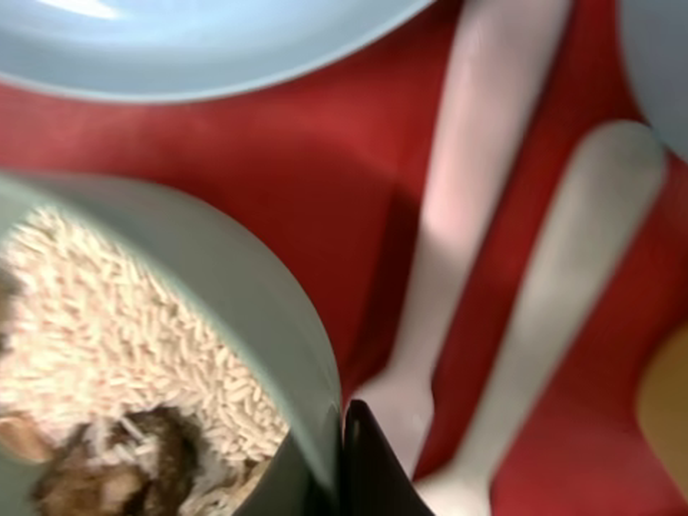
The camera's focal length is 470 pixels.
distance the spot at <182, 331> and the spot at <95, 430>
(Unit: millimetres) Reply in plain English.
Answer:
Straight-line distance, the spot at <182, 331> to the spot at <95, 430>: 38 mm.
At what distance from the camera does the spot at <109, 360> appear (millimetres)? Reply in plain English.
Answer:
The range from the camera to the spot at <109, 360> is 117 mm.
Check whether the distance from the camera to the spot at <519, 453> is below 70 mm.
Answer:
no
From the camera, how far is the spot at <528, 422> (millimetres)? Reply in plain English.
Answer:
From the lens, the spot at <528, 422> is about 136 mm away.
